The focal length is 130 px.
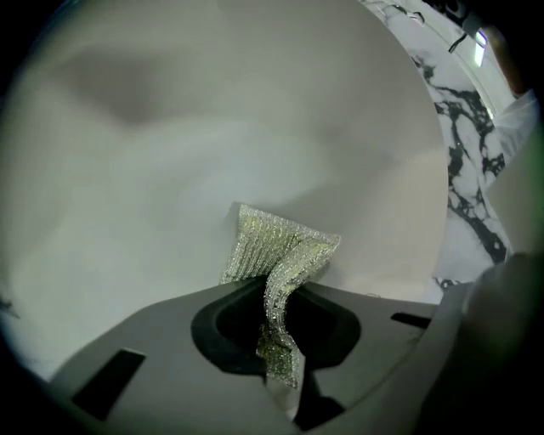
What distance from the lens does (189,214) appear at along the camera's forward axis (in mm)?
80

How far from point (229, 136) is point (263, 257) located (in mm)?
93

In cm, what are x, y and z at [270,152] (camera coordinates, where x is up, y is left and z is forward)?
(4.4, -0.1, 8.7)

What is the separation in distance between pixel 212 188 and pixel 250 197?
0.026m

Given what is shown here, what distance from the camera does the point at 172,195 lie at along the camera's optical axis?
0.077 metres

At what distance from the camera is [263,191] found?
0.291ft

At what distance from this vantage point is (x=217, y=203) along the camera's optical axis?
0.268ft

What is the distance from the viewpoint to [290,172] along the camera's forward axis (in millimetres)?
91

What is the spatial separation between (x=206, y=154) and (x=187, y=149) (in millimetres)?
15

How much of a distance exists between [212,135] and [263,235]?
0.270 ft

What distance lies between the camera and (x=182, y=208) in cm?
7.9

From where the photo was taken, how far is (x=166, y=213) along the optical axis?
3.08 inches

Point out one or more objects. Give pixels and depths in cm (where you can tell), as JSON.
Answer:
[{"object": "pan", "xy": [212, 128], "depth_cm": 7.8}, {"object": "glittery mesh scrubber", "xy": [285, 255]}]

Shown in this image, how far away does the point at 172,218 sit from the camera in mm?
79

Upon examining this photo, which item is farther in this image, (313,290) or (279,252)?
(279,252)

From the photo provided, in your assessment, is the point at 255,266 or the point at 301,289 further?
the point at 255,266

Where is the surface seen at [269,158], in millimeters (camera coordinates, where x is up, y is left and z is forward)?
(40, 1, 87)
